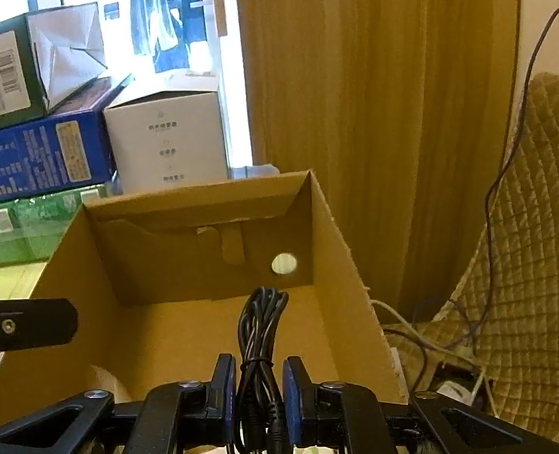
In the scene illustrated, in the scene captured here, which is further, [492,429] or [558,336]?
[558,336]

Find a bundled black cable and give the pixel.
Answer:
(260, 343)

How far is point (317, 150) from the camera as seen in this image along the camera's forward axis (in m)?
0.682

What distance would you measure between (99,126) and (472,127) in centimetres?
61.7

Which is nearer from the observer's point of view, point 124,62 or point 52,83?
point 52,83

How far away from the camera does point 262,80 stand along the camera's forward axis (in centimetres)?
60.8

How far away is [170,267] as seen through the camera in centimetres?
38.9

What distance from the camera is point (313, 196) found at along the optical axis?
0.358m

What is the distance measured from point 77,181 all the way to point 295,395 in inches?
16.92

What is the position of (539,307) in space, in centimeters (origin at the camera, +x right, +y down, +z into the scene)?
(40.8, 11.6, 56.5)

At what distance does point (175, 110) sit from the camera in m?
0.438

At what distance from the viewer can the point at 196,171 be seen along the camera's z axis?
1.572ft

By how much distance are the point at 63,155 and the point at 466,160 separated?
667 millimetres

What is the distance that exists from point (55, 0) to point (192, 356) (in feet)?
4.960

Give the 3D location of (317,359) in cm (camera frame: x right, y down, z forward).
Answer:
(3.2, 11.1, 34.4)

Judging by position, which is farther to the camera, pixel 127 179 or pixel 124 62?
pixel 124 62

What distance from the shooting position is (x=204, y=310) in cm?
40.2

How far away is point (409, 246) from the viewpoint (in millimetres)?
820
